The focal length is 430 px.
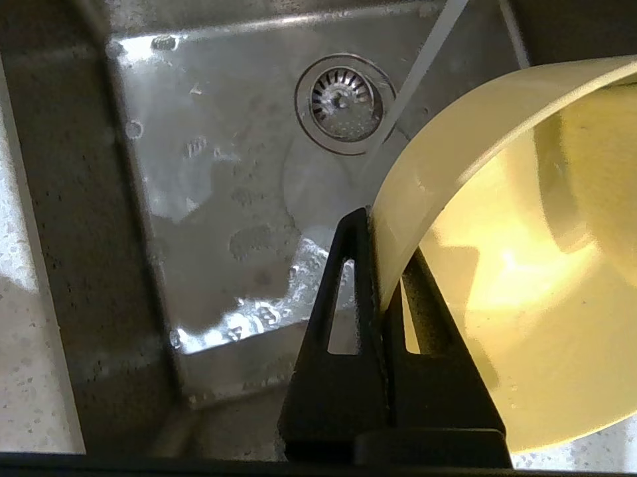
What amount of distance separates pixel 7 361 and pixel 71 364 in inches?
1.12

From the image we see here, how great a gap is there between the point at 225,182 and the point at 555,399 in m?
0.370

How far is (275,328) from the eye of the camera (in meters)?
0.438

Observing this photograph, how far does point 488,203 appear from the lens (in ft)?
0.514

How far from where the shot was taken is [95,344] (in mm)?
256

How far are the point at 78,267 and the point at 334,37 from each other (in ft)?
1.251

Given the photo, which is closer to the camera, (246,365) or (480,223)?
(480,223)

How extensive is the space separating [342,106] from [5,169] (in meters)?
0.350

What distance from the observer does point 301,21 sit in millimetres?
494

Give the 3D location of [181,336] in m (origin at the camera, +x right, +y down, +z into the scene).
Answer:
(-0.134, 0.096, 0.423)

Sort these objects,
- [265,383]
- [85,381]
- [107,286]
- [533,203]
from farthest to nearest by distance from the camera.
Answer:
[265,383] > [107,286] > [85,381] > [533,203]

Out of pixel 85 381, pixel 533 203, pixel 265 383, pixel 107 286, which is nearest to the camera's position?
pixel 533 203

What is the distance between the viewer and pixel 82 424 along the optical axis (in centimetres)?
21.4

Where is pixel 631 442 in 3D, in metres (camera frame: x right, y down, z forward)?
(0.191, 0.125, 0.255)

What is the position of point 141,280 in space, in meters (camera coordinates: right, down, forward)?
(-0.160, 0.038, 0.395)

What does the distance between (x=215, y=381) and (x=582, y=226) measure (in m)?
0.359

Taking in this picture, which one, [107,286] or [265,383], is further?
[265,383]

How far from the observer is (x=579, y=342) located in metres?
0.161

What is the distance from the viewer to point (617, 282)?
162 mm

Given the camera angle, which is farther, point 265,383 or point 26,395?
point 265,383

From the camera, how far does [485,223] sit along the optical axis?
0.161 metres

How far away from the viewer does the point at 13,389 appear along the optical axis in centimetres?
19.7

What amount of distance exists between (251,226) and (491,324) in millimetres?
315
